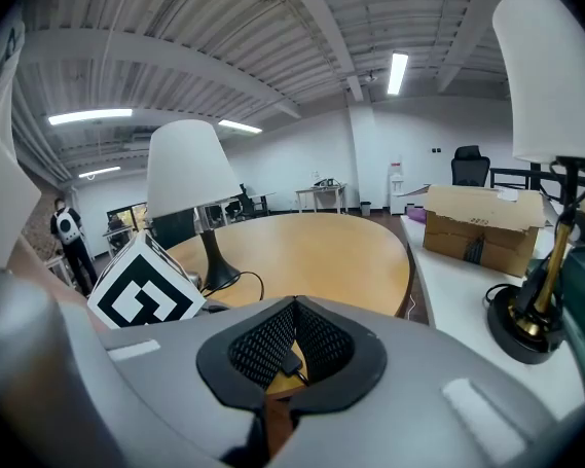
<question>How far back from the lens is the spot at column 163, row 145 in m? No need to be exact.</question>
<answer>Estimated at 0.2 m.</answer>
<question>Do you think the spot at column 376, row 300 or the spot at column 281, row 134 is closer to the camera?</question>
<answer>The spot at column 376, row 300 is closer.</answer>
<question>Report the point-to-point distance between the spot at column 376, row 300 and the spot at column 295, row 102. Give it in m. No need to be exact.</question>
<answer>Roughly 4.6 m.</answer>
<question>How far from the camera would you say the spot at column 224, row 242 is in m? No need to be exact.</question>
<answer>Around 0.7 m.</answer>
